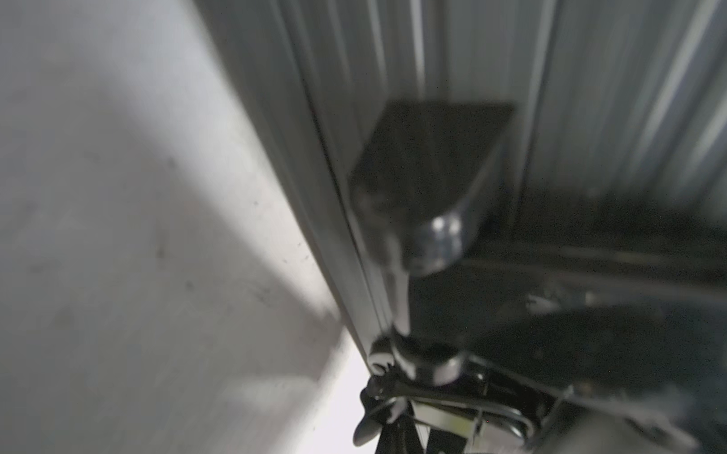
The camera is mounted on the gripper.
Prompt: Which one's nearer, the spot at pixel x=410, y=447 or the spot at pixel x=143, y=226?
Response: the spot at pixel x=143, y=226

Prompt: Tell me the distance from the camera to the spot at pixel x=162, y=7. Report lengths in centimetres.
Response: roughly 4.4 centimeters

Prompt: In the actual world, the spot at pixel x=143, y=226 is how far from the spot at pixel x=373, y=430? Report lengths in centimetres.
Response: roughly 7.9 centimeters

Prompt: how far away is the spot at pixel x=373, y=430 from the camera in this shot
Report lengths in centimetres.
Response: roughly 8.7 centimeters

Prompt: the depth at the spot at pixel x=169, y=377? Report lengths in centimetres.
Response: roughly 5.4 centimeters

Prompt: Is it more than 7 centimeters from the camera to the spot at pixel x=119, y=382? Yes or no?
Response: no

